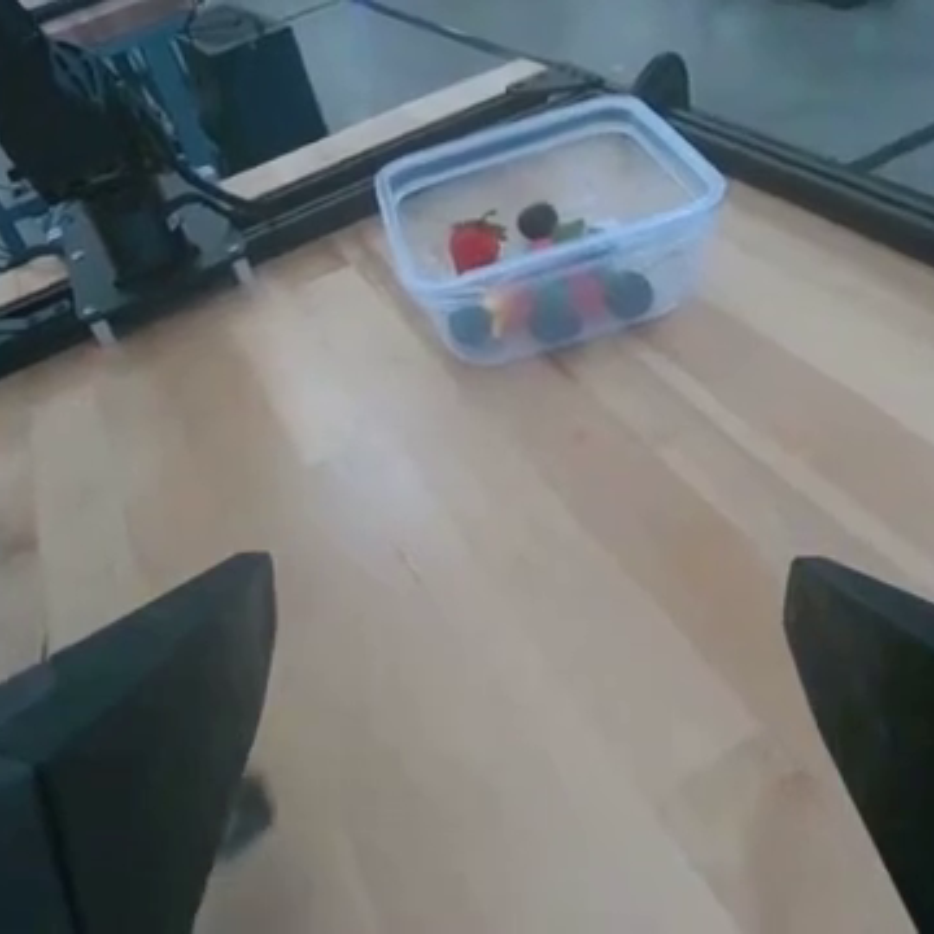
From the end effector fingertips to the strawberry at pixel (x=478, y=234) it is 43.9 cm.
